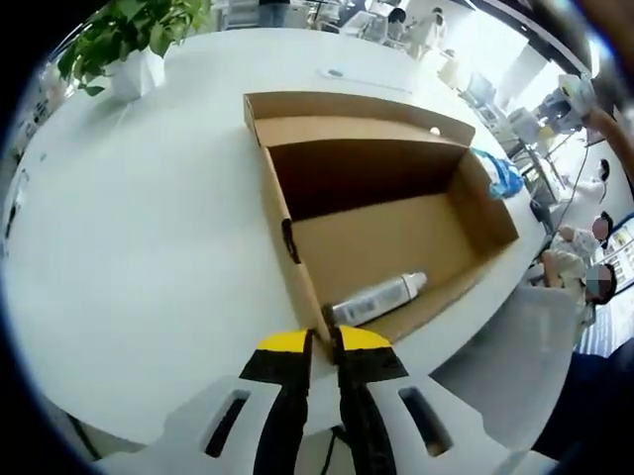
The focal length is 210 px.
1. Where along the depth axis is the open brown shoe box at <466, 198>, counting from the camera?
269 mm
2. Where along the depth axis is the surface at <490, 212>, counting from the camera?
233 mm
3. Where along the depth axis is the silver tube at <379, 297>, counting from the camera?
179 mm
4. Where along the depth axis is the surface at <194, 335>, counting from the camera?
151 mm
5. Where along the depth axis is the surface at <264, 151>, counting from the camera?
139 mm
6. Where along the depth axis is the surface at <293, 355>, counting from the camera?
78 mm
